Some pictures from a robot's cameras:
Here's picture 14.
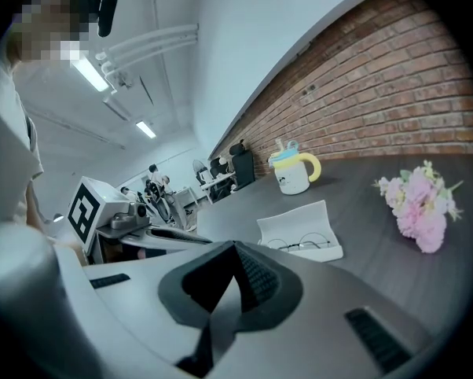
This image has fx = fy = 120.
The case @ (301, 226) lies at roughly 0.24 meters from the camera.
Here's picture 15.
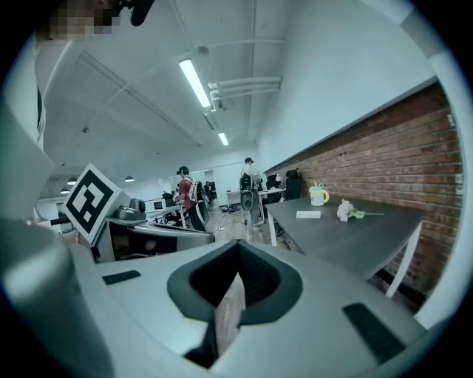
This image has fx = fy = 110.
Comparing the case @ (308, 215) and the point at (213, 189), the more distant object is the point at (213, 189).
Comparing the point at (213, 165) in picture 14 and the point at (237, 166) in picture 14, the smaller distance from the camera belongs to the point at (237, 166) in picture 14.
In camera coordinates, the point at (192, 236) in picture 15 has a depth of 0.11 meters.
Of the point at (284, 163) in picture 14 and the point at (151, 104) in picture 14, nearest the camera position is the point at (284, 163) in picture 14.
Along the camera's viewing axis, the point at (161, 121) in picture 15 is 2.66 meters out.
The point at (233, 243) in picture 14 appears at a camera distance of 0.10 meters.
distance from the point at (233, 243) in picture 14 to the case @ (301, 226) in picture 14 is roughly 0.21 meters
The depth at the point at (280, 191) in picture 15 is 2.53 meters.
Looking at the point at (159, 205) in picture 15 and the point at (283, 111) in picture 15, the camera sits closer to the point at (283, 111) in picture 15.
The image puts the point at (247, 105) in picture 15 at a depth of 2.60 meters.
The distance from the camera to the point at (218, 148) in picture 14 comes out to 2.89 meters.
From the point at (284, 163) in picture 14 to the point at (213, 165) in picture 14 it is 2.10 meters.
